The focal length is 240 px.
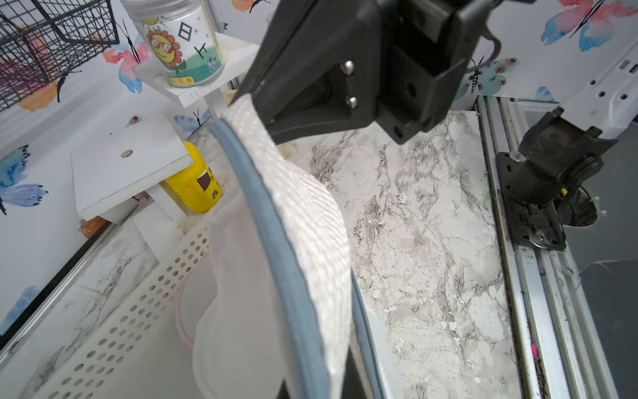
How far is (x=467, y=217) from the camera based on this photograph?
16.88 inches

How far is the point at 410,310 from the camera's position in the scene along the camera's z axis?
34.9cm

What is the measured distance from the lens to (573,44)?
0.51 m

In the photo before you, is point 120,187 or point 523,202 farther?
point 523,202

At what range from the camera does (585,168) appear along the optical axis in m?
0.32

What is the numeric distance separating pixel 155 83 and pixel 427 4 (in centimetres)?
37.5

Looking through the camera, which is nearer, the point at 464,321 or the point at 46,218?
the point at 464,321

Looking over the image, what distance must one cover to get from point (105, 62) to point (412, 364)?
28.51 inches

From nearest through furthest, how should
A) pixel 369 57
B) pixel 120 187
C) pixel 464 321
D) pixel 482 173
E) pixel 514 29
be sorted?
pixel 369 57 < pixel 120 187 < pixel 464 321 < pixel 482 173 < pixel 514 29

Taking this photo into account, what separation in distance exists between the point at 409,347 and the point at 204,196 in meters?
0.40

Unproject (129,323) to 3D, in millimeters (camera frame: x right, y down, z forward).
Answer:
(-253, 154, 314)

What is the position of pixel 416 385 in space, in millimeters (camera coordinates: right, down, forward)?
(122, 218, 299)

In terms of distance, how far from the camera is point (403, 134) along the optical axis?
0.400 ft

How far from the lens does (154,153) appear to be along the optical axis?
35.1cm

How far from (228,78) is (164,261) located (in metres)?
0.26

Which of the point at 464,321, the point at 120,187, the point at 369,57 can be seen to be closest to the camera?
the point at 369,57

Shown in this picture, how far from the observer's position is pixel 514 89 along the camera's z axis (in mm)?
604

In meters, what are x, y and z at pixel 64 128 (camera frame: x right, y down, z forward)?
(-0.458, -0.119, 0.424)

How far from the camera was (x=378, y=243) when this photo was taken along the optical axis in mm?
413

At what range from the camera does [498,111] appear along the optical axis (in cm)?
59.0

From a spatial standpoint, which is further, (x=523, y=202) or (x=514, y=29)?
(x=514, y=29)

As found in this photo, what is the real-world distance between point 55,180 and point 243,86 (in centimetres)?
54.4

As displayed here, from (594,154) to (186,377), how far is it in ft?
1.98
